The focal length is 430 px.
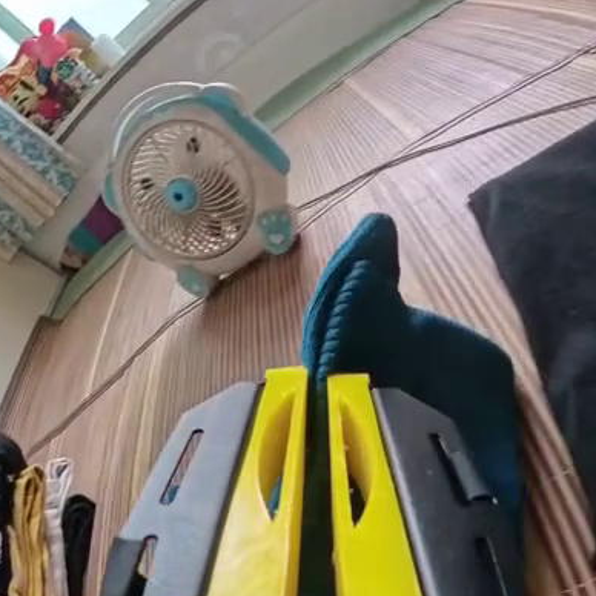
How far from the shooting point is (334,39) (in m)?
1.443

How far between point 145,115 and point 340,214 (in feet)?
1.113

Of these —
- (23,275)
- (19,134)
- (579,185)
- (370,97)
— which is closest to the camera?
(579,185)

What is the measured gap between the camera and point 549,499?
0.237 metres

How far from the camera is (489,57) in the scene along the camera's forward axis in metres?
0.712

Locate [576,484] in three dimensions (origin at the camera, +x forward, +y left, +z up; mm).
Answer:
(229, -188, -118)

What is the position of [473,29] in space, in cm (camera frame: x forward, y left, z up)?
(85.5, -38.1, 63.4)

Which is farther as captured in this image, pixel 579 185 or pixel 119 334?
pixel 119 334

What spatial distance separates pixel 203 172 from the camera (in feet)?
2.136

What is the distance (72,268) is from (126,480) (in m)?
1.553

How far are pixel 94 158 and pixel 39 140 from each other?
0.778 ft

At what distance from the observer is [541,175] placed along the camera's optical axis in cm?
34.8

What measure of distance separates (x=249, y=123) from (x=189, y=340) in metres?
0.356

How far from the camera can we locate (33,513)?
1.611 ft

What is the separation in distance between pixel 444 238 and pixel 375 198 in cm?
17.5

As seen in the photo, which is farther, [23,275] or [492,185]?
[23,275]

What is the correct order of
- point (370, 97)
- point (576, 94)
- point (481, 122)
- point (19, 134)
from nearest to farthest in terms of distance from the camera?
point (576, 94)
point (481, 122)
point (370, 97)
point (19, 134)

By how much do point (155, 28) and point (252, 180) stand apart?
1.184 metres

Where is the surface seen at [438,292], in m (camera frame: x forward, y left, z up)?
(0.424, -0.142, 0.009)

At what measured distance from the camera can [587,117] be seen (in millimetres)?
432

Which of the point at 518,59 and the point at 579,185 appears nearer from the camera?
the point at 579,185

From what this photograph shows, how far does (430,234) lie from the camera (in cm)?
48.5

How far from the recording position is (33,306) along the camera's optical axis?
5.323 ft
